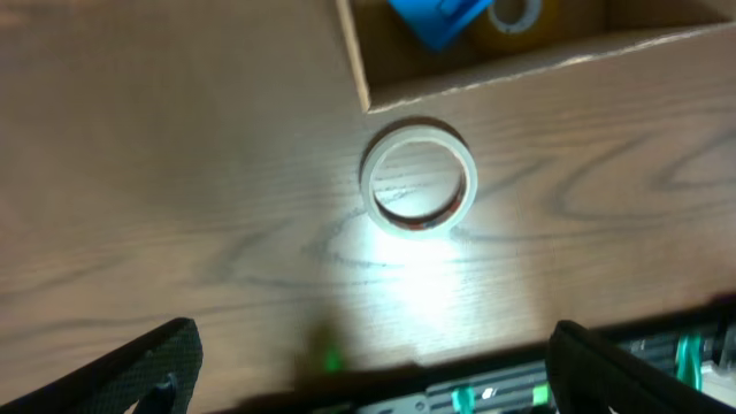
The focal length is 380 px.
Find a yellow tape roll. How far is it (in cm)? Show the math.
Location: (512, 29)
Edges: (472, 27), (556, 27)
Apparent span = 556 - 472 = 84 px
Real span: about 6.1 cm
Distance = focal length * real span / apparent span = 380 * 6.1 / 84 = 27.6 cm
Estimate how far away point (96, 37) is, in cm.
25.0
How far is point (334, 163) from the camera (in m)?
0.296
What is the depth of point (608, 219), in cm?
33.3
